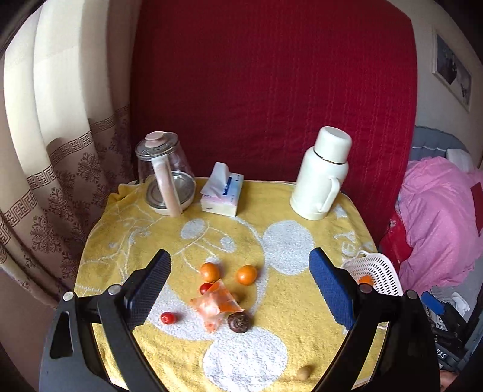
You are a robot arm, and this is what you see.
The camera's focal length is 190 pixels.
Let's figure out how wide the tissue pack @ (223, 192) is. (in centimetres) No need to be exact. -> 10 cm.
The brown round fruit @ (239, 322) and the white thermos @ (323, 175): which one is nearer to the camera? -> The brown round fruit.
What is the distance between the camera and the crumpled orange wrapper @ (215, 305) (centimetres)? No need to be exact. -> 27 cm.
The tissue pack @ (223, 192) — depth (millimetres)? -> 477 mm.
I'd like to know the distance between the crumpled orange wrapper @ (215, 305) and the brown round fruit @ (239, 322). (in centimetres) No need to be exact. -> 6 cm.
